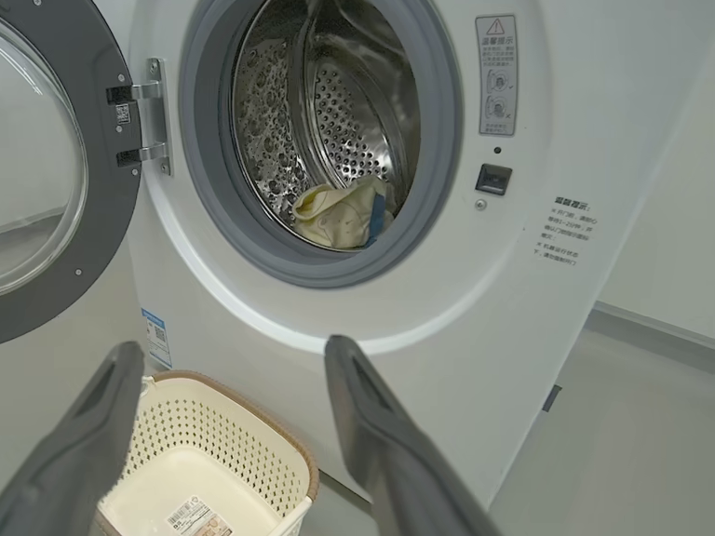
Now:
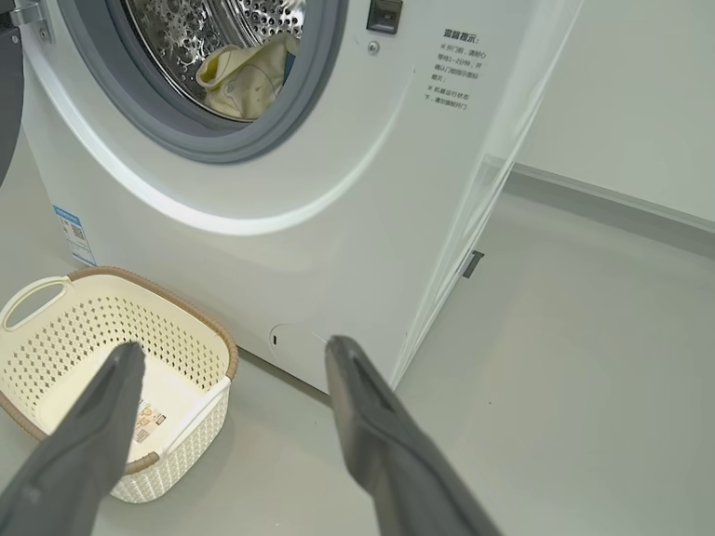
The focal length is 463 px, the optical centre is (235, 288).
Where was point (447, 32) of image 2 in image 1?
[558, 199]
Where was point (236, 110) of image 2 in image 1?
[328, 240]
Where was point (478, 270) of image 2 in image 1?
[558, 404]
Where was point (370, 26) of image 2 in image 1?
[479, 187]
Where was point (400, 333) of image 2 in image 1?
[497, 471]
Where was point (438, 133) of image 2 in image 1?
[546, 283]
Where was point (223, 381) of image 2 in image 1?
[302, 505]
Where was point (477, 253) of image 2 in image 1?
[556, 387]
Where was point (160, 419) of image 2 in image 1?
[226, 532]
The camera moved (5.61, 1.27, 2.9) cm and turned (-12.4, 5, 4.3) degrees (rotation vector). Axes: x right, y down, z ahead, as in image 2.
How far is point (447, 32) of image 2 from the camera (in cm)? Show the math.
Match in image 1: (558, 199)
Lens distortion: small
Corrected for the turn = (558, 199) rotated by (12.4, -5, -4.3) degrees = (510, 74)
Shift in x = 510 − 447 = 63 px
Pixels from centre = 510 − 235 = 275 px
Depth = (focal length × move right − pixels from centre × move ahead) ÷ shift = (463 × 5.61 − 275 × 2.9) ÷ 63 = (2597.43 − 797.5) ÷ 63 = 1799.93 ÷ 63 = 28.6 cm
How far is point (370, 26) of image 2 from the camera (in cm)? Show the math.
Match in image 1: (479, 187)
Lens distortion: small
Corrected for the turn = (479, 187) rotated by (12.4, -5, -4.3) degrees = (434, 64)
Shift in x = 434 − 370 = 64 px
Pixels from centre = 434 − 235 = 199 px
Depth = (focal length × move right − pixels from centre × move ahead) ÷ shift = (463 × 5.61 − 199 × 2.9) ÷ 64 = (2597.43 − 577.1) ÷ 64 = 2020.33 ÷ 64 = 31.6 cm
